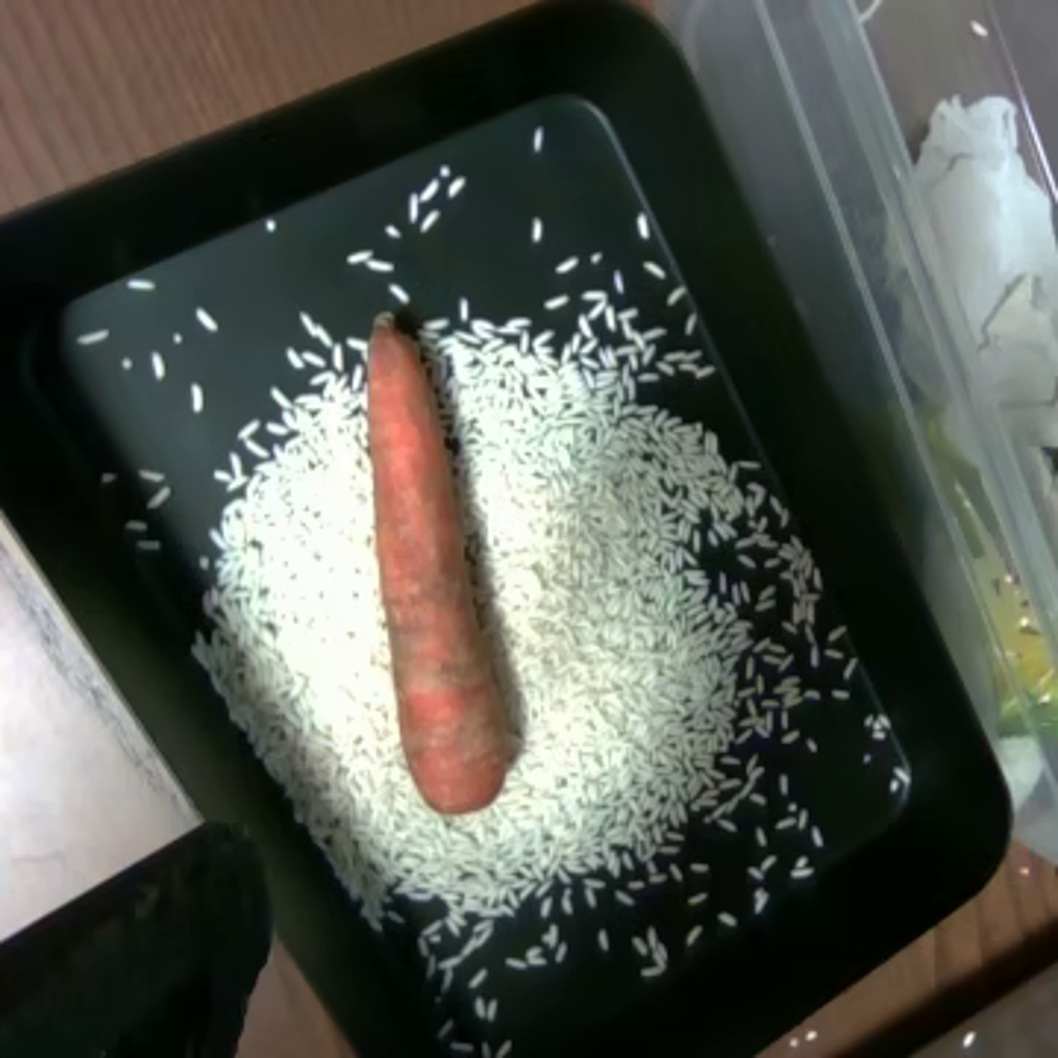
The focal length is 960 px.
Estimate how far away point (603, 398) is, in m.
0.277
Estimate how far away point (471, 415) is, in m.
0.266
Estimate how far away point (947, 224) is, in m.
0.279
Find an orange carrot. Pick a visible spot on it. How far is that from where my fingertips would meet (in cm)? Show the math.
Where the fingertips would meet: at (650, 868), depth ≈ 9.5 cm
Orange carrot: at (454, 730), depth ≈ 24.9 cm
Forward = object depth - fingertip depth = 24.9 - 9.5 = 15.4 cm
Right of the fingertips ≈ -5.3 cm
Down from the fingertips ≈ 1.8 cm
Distance = √(forward² + right² + down²) = √(15.4² + (-5.3)² + 1.8²) = 16.4 cm
